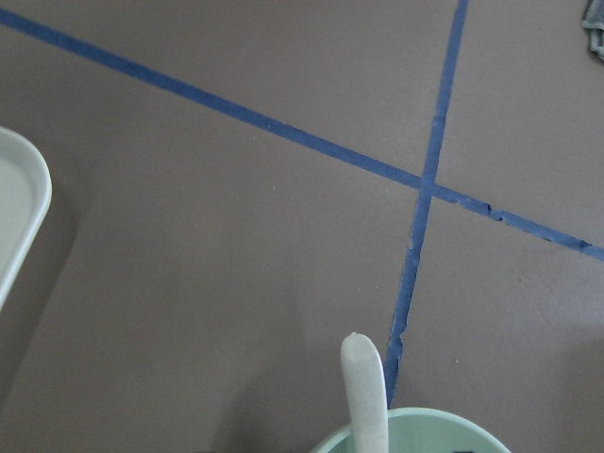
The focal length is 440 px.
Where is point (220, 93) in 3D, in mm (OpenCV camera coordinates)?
(-53, -87, 283)

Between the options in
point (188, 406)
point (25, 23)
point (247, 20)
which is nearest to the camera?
point (188, 406)

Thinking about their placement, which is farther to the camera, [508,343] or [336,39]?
[336,39]

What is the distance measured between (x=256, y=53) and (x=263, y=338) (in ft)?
0.62

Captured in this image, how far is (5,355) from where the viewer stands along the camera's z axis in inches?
8.41

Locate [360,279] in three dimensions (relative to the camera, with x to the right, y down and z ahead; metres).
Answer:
(0.035, 0.031, 0.270)

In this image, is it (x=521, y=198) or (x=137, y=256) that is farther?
(x=521, y=198)

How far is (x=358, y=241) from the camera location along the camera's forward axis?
0.28 meters

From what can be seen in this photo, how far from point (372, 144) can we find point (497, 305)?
13.5 centimetres

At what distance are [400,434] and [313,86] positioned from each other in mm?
221

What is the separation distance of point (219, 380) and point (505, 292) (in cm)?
19.3

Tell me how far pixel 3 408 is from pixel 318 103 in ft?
0.81

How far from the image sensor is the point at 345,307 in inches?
10.36

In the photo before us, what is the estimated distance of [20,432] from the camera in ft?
0.68

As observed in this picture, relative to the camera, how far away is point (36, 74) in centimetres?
25.7

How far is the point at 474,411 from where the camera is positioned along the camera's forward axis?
0.26 m

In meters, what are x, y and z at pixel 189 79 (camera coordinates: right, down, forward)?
(-0.072, -0.095, 0.280)

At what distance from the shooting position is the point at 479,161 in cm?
31.8

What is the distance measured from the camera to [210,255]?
0.827 ft

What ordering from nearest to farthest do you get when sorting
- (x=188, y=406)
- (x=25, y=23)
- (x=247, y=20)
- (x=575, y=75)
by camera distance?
1. (x=188, y=406)
2. (x=25, y=23)
3. (x=247, y=20)
4. (x=575, y=75)

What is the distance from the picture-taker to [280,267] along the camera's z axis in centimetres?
26.0

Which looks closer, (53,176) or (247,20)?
(53,176)
